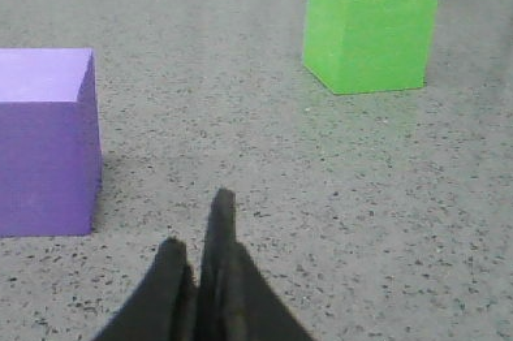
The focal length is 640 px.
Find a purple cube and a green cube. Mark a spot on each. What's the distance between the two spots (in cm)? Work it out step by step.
Purple cube: at (7, 117), depth ~ 23.5 cm
Green cube: at (369, 30), depth ~ 38.4 cm
Difference across the image ~ 18.0 cm
Depth difference = 38.4 - 23.5 = 14.9 cm
Total distance = sqrt(difference across the image**2 + depth difference**2) = sqrt(18.0**2 + 14.9**2) = 23.4 cm
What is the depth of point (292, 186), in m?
0.297
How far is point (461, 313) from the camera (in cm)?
22.2
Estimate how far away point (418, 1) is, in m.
0.383
